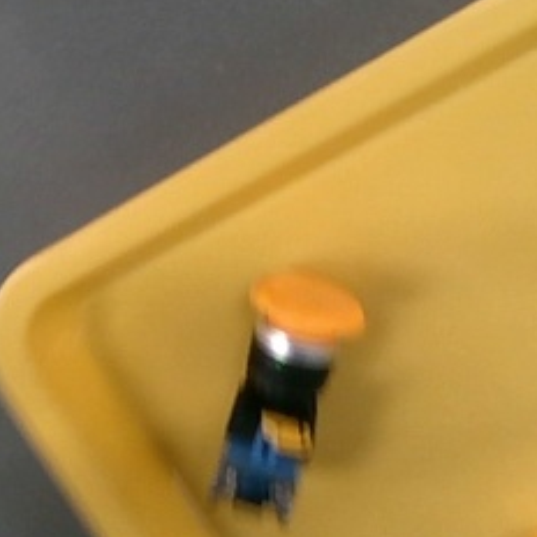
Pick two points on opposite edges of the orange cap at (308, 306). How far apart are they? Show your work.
Real size ~ 3.7 cm
Opposite edges: (253, 306), (359, 306)
Apparent size = 359 - 253 = 106 px
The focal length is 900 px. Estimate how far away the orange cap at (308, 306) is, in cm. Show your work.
Depth = focal length * real size / apparent size = 900 * 3.7 / 106 = 31.4 cm
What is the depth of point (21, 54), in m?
0.313
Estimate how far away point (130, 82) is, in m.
0.308
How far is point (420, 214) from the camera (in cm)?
30.1
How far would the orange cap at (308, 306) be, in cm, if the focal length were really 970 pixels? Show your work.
Depth = focal length * real size / apparent size = 970 * 3.7 / 106 = 33.9 cm
